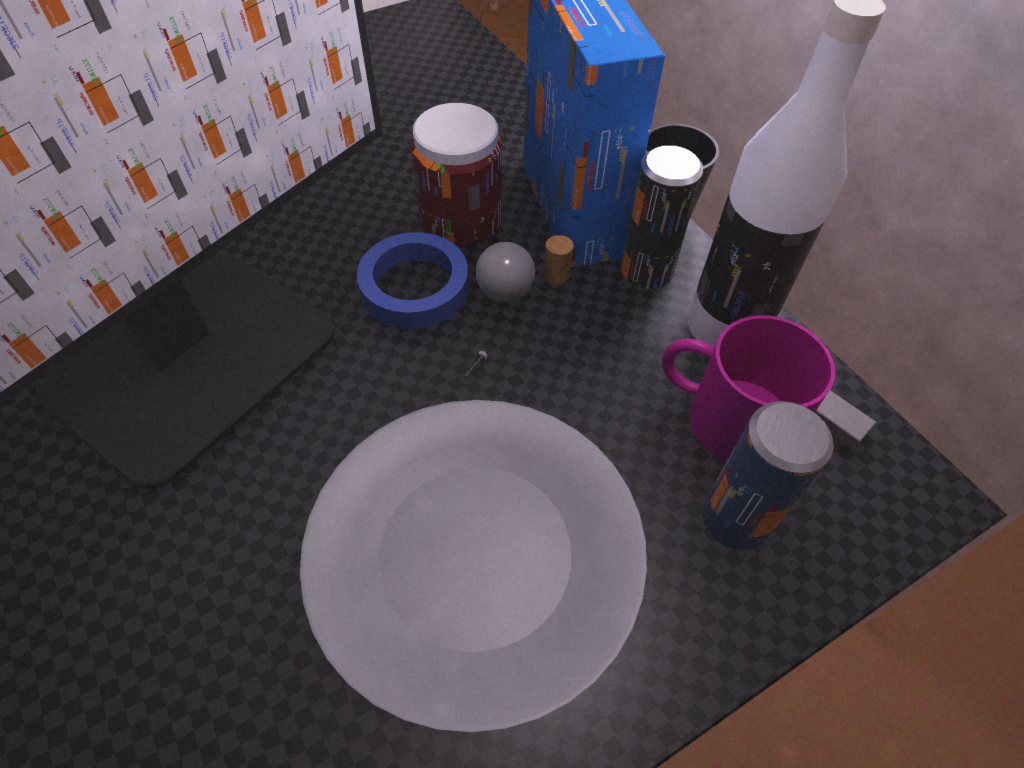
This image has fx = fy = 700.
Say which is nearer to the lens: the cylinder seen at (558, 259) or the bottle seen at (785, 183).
The bottle.

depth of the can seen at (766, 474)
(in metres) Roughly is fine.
~0.44 meters.

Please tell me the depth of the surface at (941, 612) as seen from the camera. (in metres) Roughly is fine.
~1.31 meters.

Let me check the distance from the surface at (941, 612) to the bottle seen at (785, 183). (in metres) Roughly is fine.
~1.17 meters.

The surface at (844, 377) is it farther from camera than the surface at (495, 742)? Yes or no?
Yes.

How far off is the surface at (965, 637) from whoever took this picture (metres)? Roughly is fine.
~1.28 meters.

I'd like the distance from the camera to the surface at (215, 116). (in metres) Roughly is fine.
~0.52 meters.

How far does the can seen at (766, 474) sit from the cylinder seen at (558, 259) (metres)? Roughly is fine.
~0.31 meters.

